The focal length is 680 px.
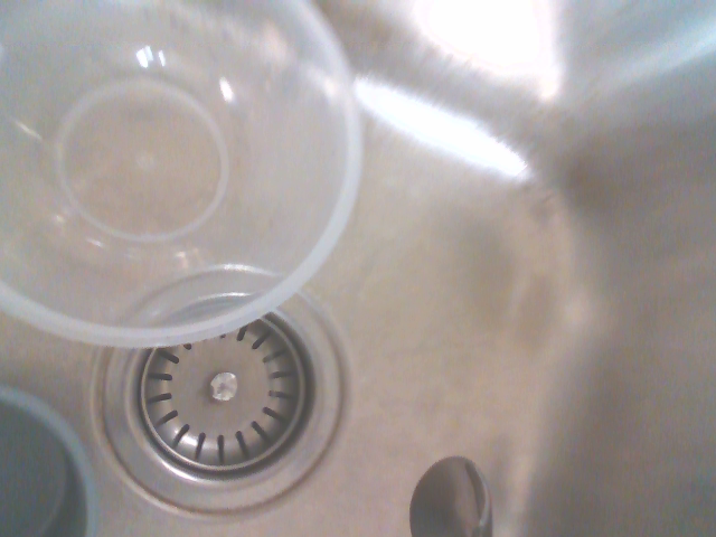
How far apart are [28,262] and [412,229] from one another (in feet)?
0.563

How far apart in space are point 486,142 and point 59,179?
0.198 meters

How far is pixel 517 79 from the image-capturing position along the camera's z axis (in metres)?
0.311

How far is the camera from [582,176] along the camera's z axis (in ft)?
1.108

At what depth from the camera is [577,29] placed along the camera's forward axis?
0.276 m

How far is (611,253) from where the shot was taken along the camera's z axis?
0.345m

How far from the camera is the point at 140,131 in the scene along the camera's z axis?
11.62 inches

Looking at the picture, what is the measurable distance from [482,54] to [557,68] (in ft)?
0.110

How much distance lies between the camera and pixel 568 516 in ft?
1.045

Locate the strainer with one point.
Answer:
(219, 386)

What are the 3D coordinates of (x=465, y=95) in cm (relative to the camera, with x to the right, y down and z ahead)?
(5.1, -8.0, 32.7)

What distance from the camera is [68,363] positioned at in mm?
277

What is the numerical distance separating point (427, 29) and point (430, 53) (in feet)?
0.041

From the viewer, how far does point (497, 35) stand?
29.4 centimetres

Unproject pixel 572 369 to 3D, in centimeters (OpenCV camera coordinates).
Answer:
(10.7, 5.4, 34.3)
